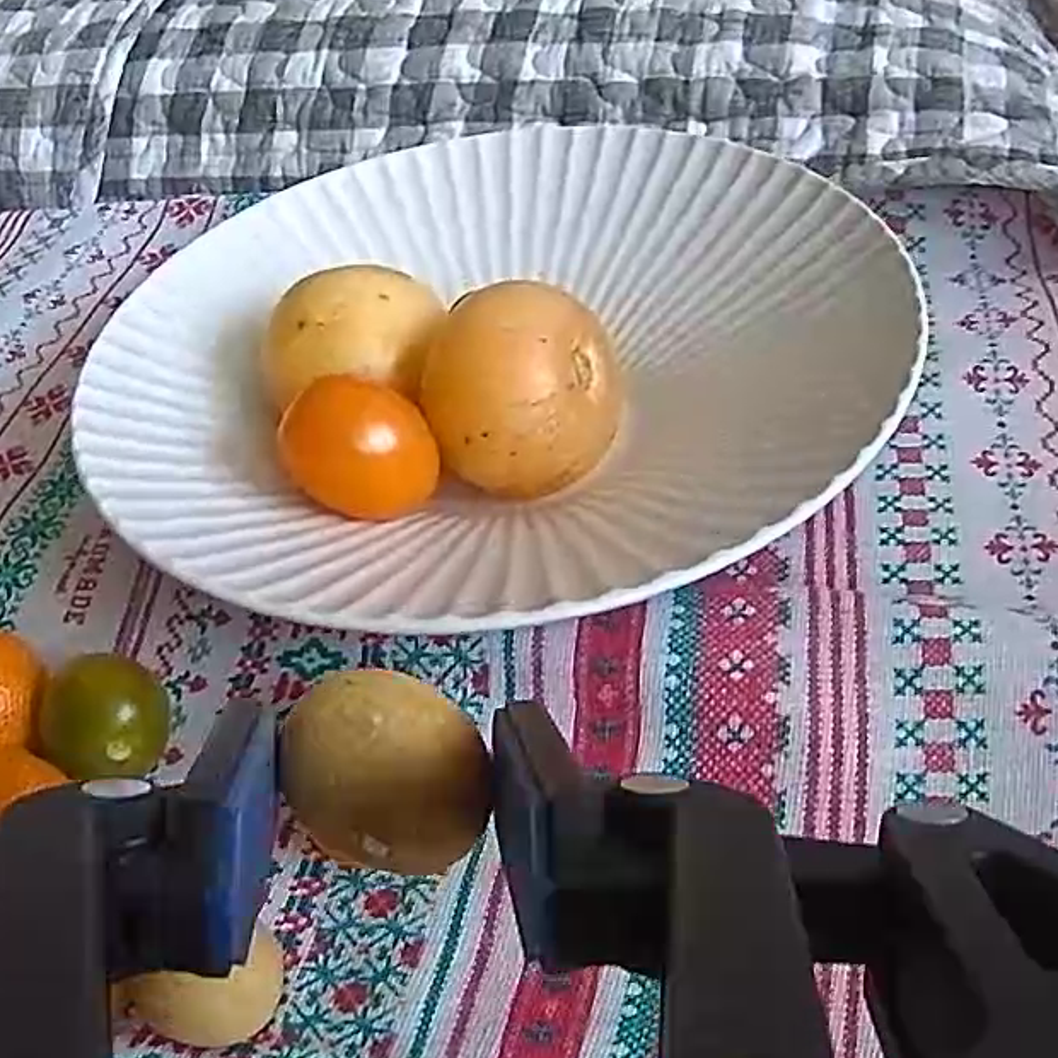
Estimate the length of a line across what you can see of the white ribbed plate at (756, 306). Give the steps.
True size ~ 20.5 cm
Edge pixels: (77, 461), (922, 300)
Apparent size = sqrt((922 - 77)**2 + (461 - 300)**2) = 860 px
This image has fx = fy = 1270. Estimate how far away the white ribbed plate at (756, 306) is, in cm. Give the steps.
Depth = focal length * true size / apparent size = 1270 * 20.5 / 860 = 30.3 cm
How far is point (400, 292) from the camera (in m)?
0.321
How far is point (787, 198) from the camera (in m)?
0.338
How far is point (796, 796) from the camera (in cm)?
23.1
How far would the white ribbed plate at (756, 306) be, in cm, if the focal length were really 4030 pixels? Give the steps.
Depth = focal length * true size / apparent size = 4030 * 20.5 / 860 = 96.1 cm
